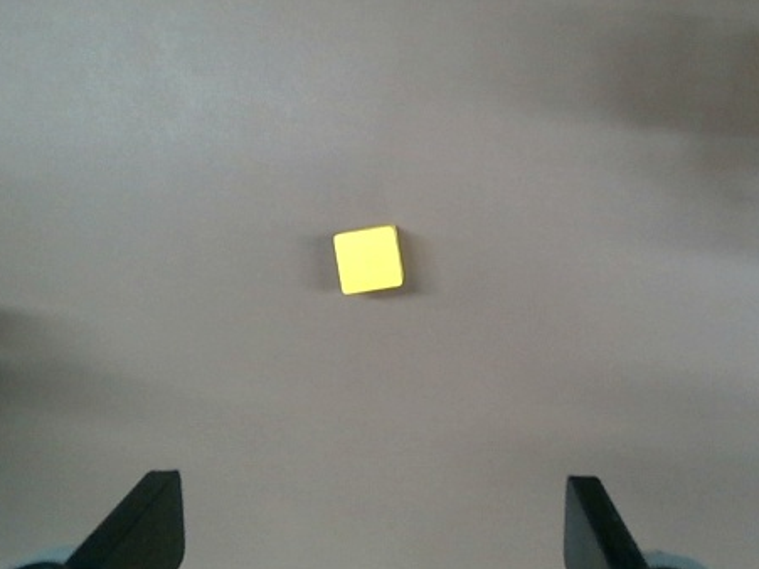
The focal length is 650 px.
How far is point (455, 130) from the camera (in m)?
0.57
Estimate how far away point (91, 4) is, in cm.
56.7
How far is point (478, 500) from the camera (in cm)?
59.2
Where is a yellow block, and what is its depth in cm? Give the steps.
Pixel: (369, 253)
Edges: (364, 230), (373, 290)
Apparent size = sqrt((373 - 364)**2 + (290 - 230)**2) = 61 px
Physical size ~ 4.9 cm
Depth = focal length * physical size / apparent size = 650 * 4.9 / 61 = 52.2 cm
